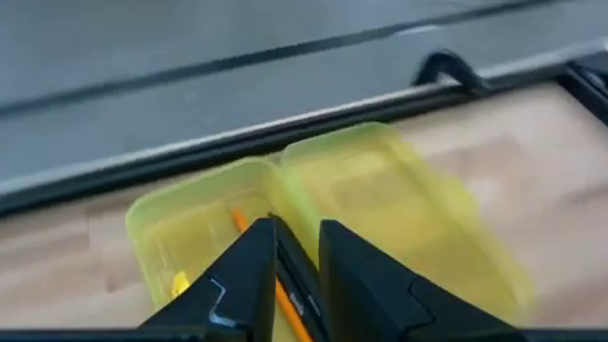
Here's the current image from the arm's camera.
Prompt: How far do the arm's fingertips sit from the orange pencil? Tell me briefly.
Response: Close to 25.0 cm.

